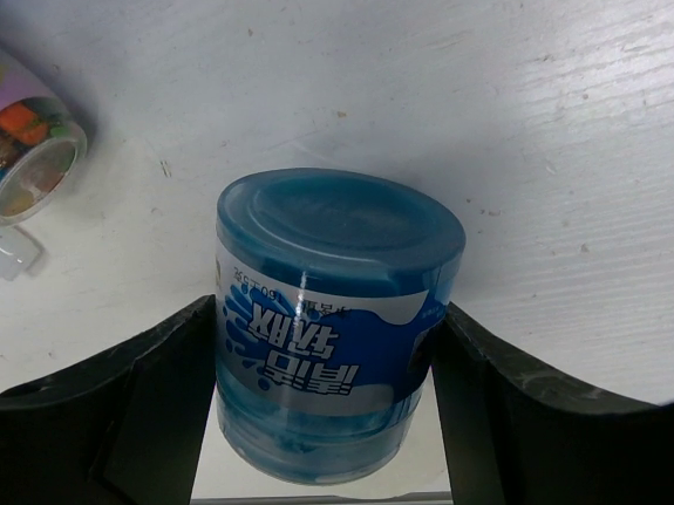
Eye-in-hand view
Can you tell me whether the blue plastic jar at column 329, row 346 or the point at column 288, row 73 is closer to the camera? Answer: the blue plastic jar at column 329, row 346
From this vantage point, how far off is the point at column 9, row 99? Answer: about 12.8 cm
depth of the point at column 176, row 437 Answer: about 10.4 cm
